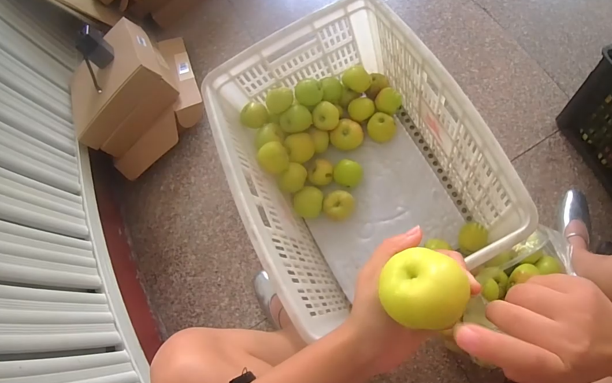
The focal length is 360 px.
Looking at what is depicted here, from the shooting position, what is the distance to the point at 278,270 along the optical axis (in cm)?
50.4

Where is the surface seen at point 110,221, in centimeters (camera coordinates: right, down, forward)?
(-64.3, 7.3, 102.8)

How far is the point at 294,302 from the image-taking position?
0.48 m

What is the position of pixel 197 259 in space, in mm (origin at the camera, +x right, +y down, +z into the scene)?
(-281, 162, 864)

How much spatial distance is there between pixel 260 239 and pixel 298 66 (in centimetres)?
38.7

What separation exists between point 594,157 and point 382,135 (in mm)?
501

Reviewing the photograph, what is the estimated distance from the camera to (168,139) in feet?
3.01

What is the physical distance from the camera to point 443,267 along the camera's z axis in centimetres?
19.5

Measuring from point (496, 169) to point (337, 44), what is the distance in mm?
420

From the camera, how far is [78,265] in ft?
2.23

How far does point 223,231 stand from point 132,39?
0.58m

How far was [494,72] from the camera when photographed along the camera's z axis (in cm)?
76.9

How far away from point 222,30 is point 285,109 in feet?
1.92

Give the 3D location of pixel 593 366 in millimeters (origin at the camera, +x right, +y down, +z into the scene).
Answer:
(160, 98, 133)

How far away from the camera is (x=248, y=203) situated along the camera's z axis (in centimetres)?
54.9

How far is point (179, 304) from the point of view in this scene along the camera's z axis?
33.17 inches

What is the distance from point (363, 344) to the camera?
219 millimetres

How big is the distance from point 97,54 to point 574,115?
1189mm
